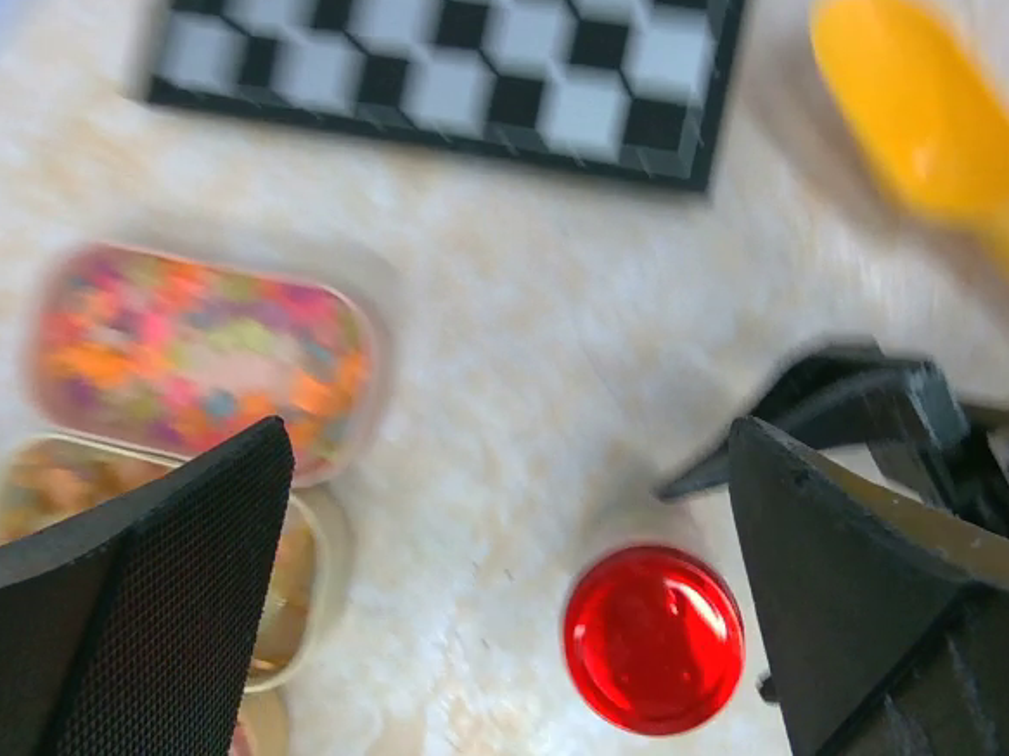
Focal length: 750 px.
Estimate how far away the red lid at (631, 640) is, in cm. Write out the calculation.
Physical size ≈ 6.0 cm
Edges: (565, 640), (741, 640)
Apparent size = 741 - 565 = 176 px
Distance from the camera = focal length · physical size / apparent size = 750 · 6.0 / 176 = 25.6 cm
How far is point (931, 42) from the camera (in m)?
0.323
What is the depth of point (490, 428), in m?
0.392
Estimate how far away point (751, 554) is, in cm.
13.4
